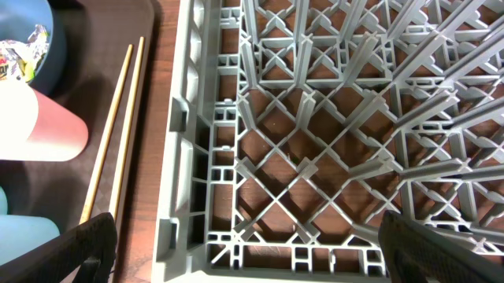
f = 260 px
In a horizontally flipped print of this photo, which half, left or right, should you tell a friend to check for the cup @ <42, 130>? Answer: right
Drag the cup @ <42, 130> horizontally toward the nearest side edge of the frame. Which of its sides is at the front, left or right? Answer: left
